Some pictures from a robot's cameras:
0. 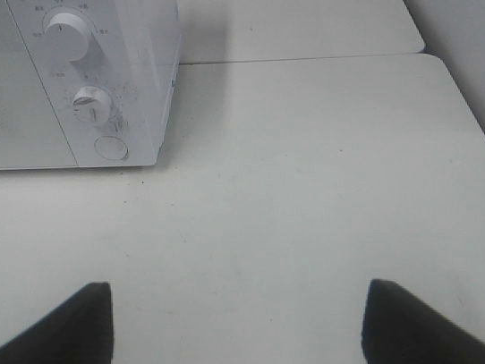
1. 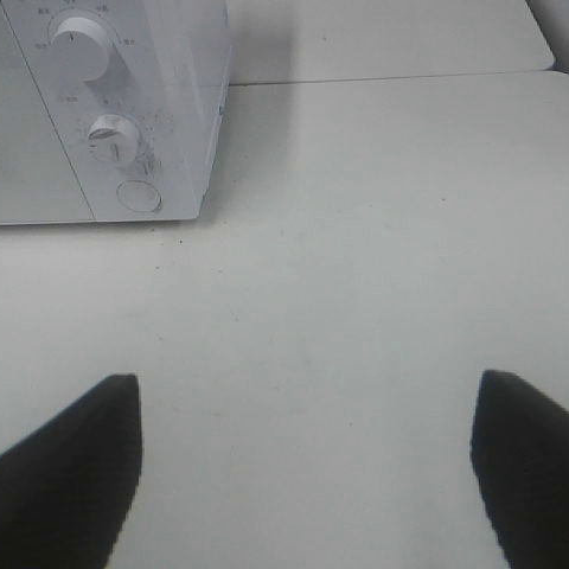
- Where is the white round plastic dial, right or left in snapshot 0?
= left
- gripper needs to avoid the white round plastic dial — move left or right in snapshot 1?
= right
